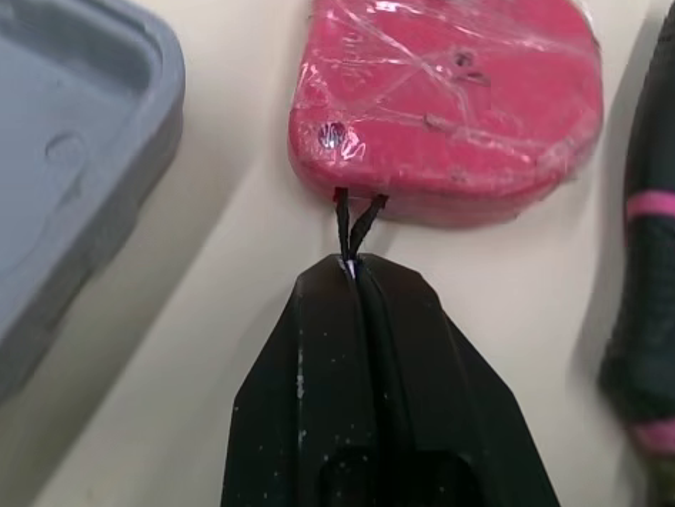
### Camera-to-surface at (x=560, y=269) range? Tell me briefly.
11.0 cm or so.

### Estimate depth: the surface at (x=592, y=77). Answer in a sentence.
It's 11.0 cm away.

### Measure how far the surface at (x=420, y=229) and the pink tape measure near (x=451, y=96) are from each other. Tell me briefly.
Roughly 2.6 cm in a straight line.

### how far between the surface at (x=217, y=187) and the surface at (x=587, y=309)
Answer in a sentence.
The distance is about 7.4 cm.

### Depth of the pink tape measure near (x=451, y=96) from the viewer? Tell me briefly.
10.4 cm or so.

